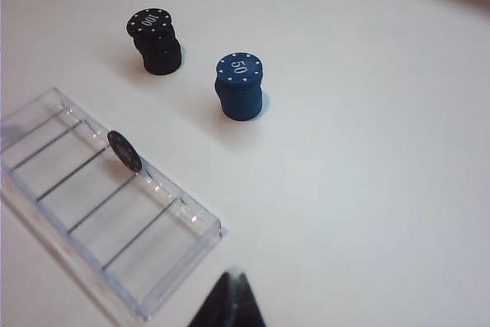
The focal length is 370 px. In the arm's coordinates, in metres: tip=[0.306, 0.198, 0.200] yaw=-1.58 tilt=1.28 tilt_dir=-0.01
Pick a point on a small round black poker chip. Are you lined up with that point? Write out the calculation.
Small round black poker chip: pixel (120, 144)
Where the gripper would land if lowered straight down: below the picture
Error right in the picture ≈ -0.111 m
Error up in the picture ≈ 0.151 m
Picture right, in the arm's axes = (cos(yaw), sin(yaw)) = (cos(-1.58), sin(-1.58)) = (-0.009, -1.000)
Picture up, in the arm's axes = (-sin(yaw), cos(yaw)) = (1.000, -0.009)
Move = error right × picture right + error up × picture up = -0.111 × (-0.009, -1.000) + 0.151 × (1.000, -0.009) = (0.152, 0.110) m
New position = tip + move = (0.306, 0.198) + (0.152, 0.110) = (0.458, 0.308) m
Length of the move = √(0.152² + 0.110²) = 0.188 m
Lined up (within 0.02 m)? 0.188 ≥ 0.02, so no
